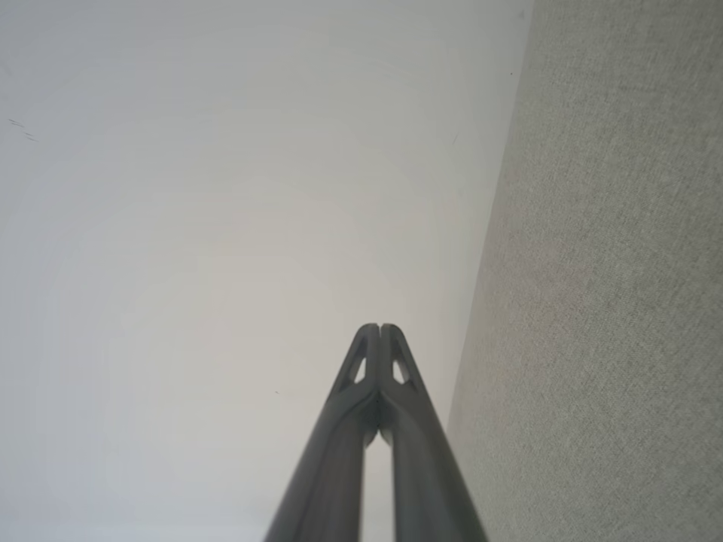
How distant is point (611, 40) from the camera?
0.607 feet

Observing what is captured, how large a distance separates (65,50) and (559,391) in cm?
61.9

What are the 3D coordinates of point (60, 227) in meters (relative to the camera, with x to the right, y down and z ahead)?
(-0.421, -0.061, 0.525)

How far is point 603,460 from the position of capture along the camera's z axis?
0.19 metres

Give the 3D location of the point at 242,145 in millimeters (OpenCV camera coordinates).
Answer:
(-159, -168, 501)

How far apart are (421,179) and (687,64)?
1.304 feet

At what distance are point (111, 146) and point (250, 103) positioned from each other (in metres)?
0.19

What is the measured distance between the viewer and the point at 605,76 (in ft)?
0.62

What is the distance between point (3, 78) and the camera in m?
0.44

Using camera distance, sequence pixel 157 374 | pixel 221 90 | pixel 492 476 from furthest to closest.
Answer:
pixel 157 374 → pixel 221 90 → pixel 492 476

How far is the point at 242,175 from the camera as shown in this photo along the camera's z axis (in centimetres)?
51.6

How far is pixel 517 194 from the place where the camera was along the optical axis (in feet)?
1.03

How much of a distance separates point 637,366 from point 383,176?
0.41 meters

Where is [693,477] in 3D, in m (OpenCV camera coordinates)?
(0.130, 0.081, 0.135)

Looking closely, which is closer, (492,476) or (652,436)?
(652,436)

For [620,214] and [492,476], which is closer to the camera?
[620,214]

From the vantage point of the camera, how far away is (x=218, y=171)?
20.19 inches

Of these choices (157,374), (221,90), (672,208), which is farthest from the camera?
(157,374)

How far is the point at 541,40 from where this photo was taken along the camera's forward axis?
292 mm

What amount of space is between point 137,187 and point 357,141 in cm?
30.6

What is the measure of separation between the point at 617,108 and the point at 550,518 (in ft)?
0.83

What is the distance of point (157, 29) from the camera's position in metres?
0.44

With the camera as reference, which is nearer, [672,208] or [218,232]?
[672,208]
